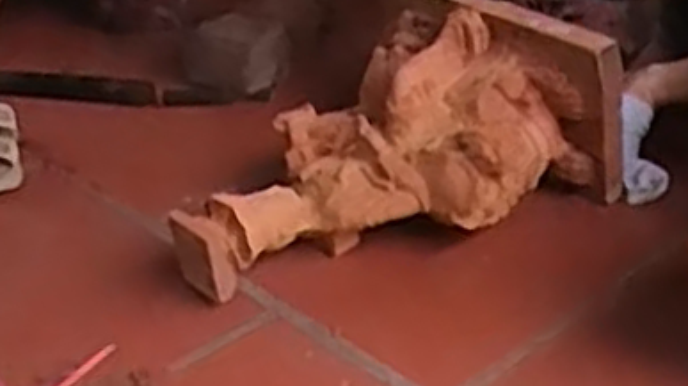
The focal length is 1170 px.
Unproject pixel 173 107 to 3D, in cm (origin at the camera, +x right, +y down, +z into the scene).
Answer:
(-24.0, -12.1, 168.3)

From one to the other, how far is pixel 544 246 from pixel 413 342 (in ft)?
0.63

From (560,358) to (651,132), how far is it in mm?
432

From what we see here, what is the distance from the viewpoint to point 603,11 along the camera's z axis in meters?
1.52

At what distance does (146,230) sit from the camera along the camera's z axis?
4.593ft

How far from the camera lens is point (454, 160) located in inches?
50.69

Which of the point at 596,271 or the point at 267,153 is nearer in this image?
the point at 596,271

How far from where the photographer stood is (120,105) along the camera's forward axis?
168.2cm

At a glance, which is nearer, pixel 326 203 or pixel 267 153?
pixel 326 203

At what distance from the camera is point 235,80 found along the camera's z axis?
167.8 cm

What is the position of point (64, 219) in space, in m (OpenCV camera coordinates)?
(-0.336, 0.031, 1.463)

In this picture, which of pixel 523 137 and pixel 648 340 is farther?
pixel 523 137

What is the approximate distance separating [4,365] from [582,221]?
2.193 feet

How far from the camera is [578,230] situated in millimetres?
1384

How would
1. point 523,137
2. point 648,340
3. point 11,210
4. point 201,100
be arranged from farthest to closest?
point 201,100, point 11,210, point 523,137, point 648,340

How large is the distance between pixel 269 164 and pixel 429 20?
278 mm

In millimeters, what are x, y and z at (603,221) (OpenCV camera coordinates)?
(313, 35, 1391)

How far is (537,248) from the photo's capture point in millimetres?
1381

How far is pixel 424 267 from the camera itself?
138.5 centimetres

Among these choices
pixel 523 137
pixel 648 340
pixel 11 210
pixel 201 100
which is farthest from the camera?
pixel 201 100

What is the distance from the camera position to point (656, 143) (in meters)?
1.50

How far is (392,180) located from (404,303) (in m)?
0.16

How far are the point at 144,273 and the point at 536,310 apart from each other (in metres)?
0.45
